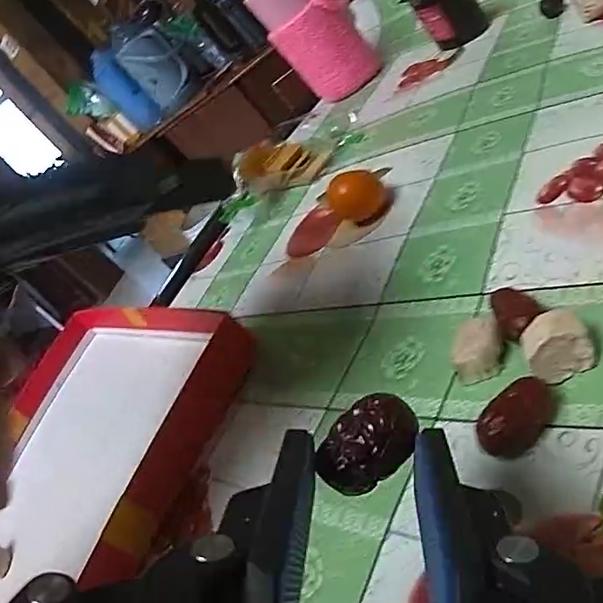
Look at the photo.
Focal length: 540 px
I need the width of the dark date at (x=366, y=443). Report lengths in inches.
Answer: 0.7 in
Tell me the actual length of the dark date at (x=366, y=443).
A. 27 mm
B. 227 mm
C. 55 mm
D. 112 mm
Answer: A.
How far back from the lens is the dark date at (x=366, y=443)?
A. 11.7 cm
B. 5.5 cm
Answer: A.
